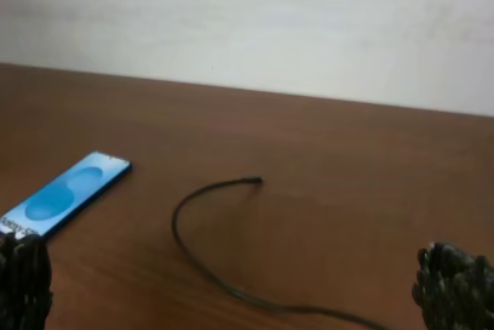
From the end effector fingertips to the phone it is 42 centimetres.
